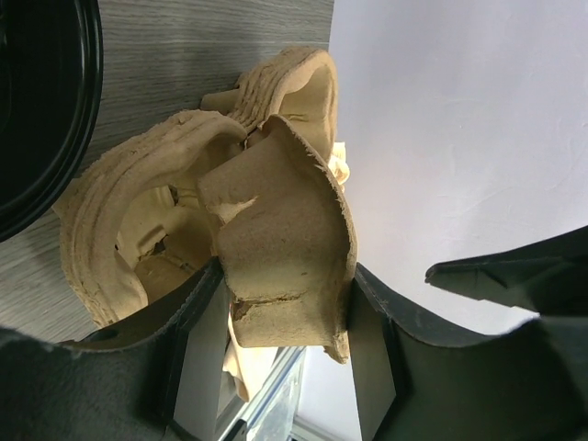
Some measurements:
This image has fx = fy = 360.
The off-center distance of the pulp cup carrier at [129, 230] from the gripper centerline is eight centimetres to the left.
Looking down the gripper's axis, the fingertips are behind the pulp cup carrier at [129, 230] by three centimetres.
